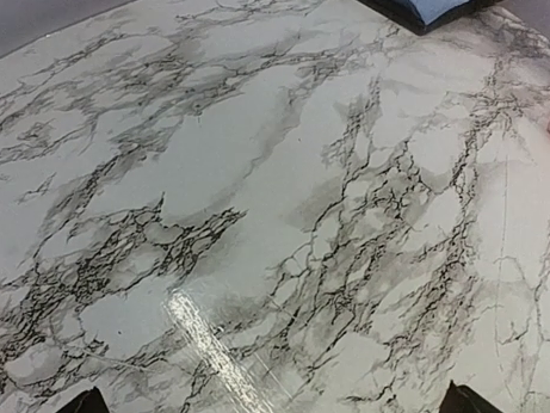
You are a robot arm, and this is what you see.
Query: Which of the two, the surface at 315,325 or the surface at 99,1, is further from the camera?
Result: The surface at 99,1
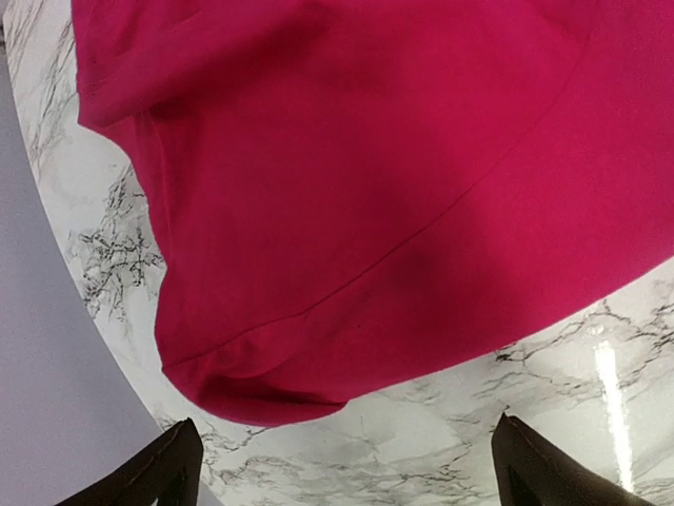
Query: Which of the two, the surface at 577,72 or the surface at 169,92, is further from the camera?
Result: The surface at 169,92
